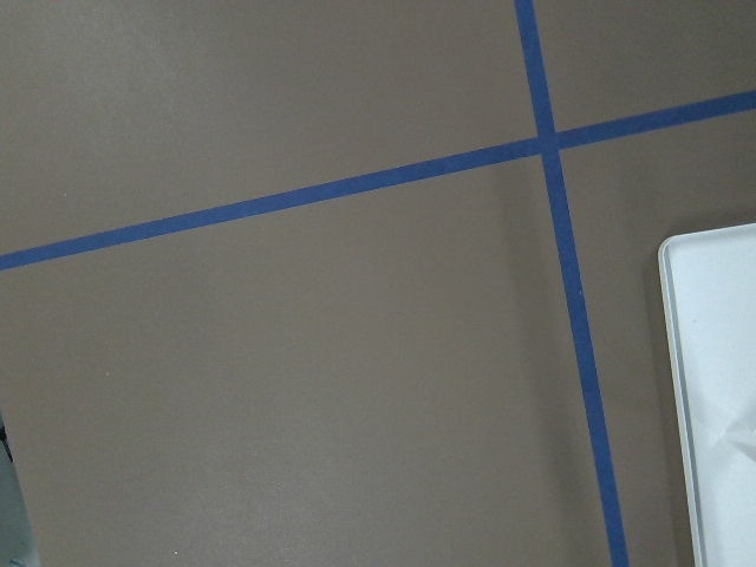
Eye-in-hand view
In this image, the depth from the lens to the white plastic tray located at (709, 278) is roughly 12.2 inches.
